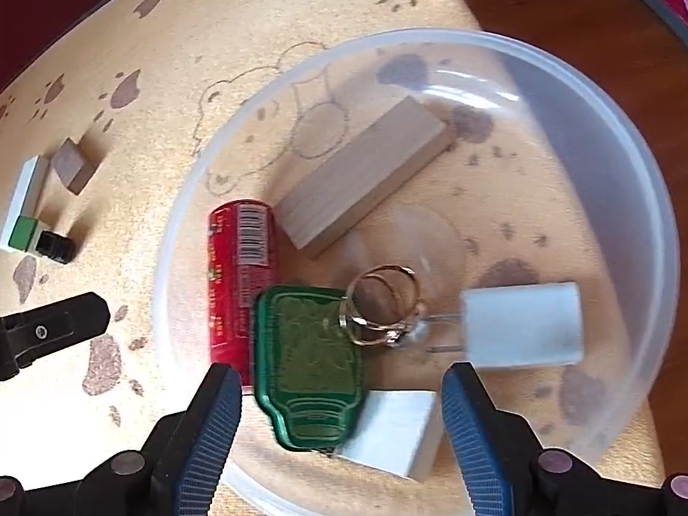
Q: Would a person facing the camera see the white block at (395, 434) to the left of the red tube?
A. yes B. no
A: A
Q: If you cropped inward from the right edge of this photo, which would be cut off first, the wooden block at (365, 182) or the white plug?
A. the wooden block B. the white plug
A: B
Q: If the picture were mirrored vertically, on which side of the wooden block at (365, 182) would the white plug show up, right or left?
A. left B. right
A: B
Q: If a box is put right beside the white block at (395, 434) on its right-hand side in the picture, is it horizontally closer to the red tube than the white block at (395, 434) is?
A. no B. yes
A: A
